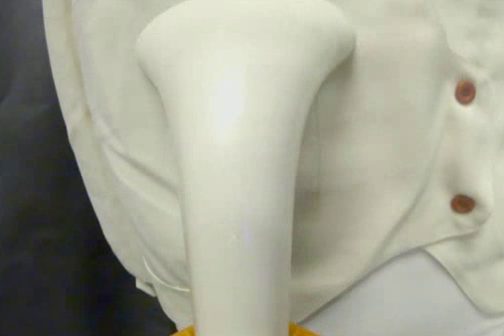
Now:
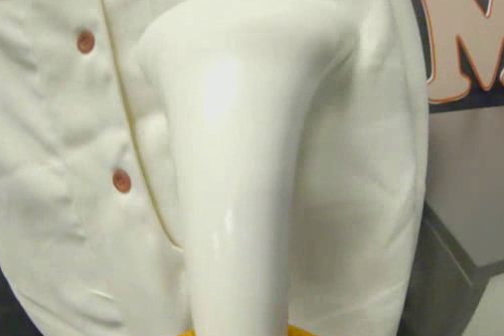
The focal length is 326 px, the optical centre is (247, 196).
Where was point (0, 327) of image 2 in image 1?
[29, 259]
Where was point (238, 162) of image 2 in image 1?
moved
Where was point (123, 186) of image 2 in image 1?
out of view
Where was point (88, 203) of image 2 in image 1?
out of view
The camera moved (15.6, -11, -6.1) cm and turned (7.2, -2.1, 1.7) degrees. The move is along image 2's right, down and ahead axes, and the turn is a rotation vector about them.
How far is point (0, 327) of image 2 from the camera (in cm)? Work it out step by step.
In image 1: (29, 259)
Lens distortion: too large to triangulate
Depth by eye: about 36.2 cm
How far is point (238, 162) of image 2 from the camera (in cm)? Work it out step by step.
In image 1: it moved, so can't triangulate
Depth by eye: about 10.3 cm
